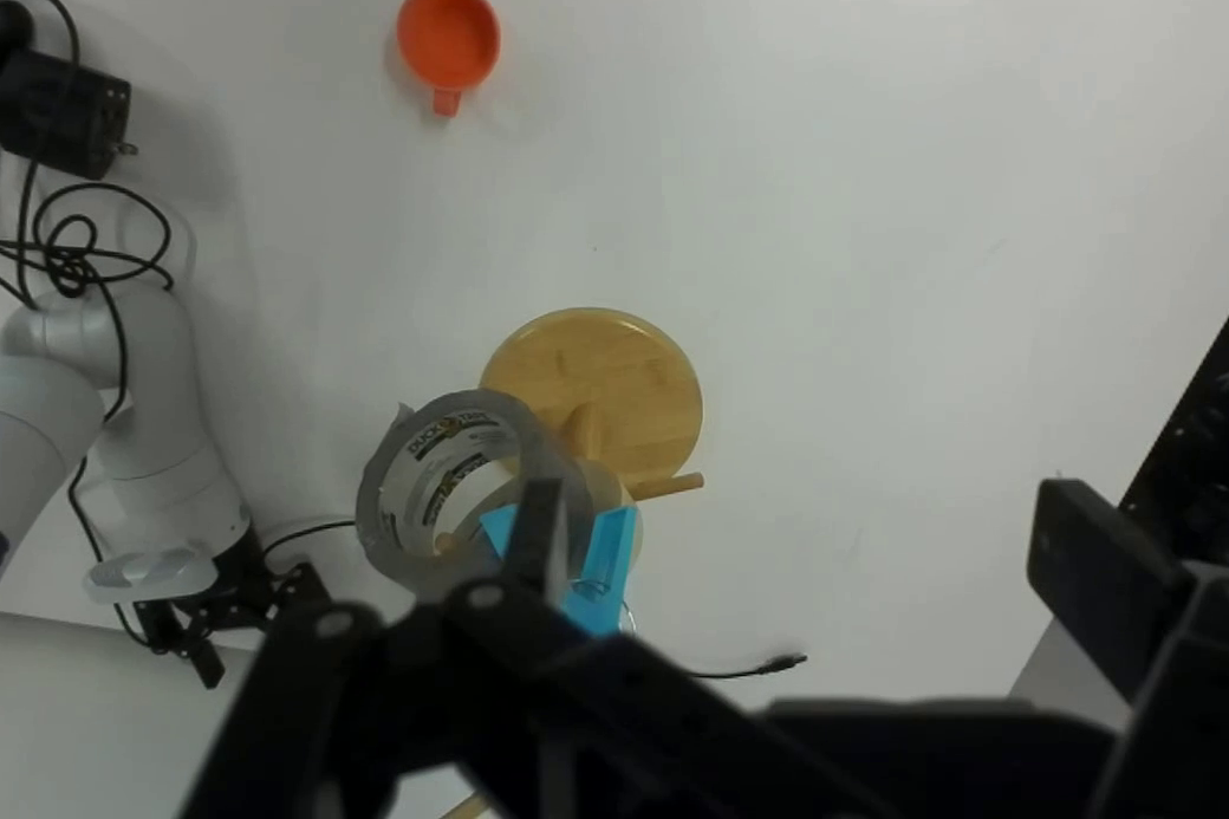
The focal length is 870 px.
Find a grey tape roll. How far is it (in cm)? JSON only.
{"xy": [474, 427], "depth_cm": 41.9}
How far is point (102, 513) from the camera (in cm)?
72.1
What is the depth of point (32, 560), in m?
0.753
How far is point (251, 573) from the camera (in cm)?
68.9
